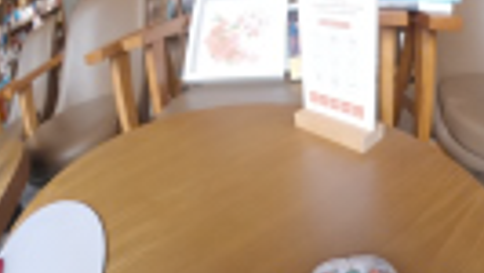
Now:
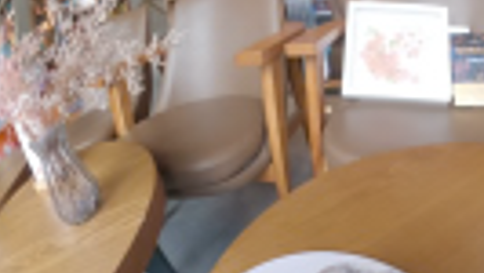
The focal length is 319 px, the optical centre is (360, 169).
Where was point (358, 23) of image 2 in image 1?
[205, 11]
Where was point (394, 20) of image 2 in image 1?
[237, 3]
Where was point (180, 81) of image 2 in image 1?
[72, 84]
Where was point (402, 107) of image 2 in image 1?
[234, 86]
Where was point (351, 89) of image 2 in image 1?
[193, 74]
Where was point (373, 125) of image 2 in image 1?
[197, 105]
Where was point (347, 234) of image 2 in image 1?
[85, 189]
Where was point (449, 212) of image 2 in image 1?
[160, 168]
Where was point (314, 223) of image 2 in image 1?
[73, 183]
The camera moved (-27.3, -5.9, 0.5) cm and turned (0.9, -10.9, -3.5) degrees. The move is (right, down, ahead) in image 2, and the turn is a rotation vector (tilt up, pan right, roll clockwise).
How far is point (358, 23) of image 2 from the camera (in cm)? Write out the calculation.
Match in image 1: (205, 11)
Lens distortion: too large to triangulate
Depth by eye ≈ 85.3 cm
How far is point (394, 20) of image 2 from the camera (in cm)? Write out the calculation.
Match in image 1: (237, 3)
Lens distortion: too large to triangulate
Depth by eye ≈ 84.6 cm
